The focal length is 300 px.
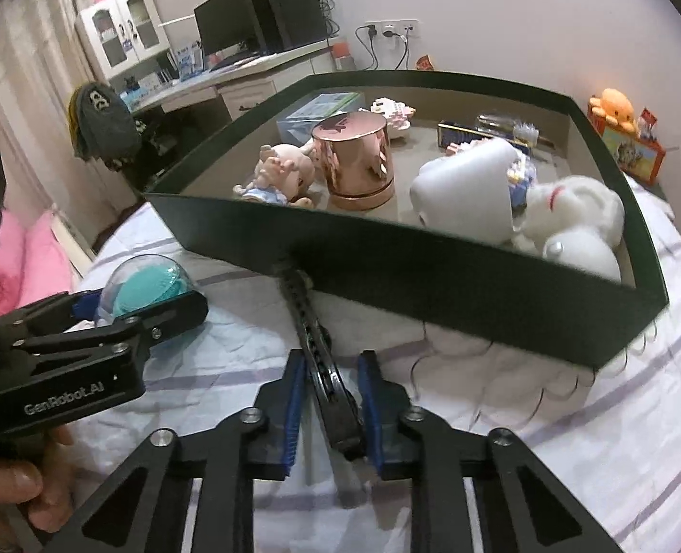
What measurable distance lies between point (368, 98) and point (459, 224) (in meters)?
0.221

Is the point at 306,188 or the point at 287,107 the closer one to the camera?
the point at 306,188

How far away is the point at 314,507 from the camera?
0.087 meters

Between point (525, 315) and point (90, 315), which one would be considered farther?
point (90, 315)

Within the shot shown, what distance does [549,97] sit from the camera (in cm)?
18.2

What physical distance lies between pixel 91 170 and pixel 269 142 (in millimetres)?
2337

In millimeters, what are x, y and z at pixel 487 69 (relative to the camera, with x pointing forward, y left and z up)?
(876, -608, 850)

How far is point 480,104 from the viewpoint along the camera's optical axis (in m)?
0.223

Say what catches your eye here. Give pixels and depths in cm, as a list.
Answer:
- dark green box [432,269]: 10.0 cm
- white plush toy [575,216]: 9.6 cm
- doll [283,168]: 17.2 cm
- rose-gold canister [357,164]: 16.9 cm

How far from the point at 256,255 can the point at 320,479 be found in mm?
114

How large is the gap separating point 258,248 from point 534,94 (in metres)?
0.273

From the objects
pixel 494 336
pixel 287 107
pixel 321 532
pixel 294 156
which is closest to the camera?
pixel 321 532

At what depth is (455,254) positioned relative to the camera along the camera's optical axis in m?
0.089

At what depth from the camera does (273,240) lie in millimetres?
133

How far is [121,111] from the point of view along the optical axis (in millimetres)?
1069

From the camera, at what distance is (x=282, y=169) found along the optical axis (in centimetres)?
17.2

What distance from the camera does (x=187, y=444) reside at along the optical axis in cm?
6.5

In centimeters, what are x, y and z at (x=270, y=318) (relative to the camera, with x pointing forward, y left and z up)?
(14.9, 3.6, -2.2)
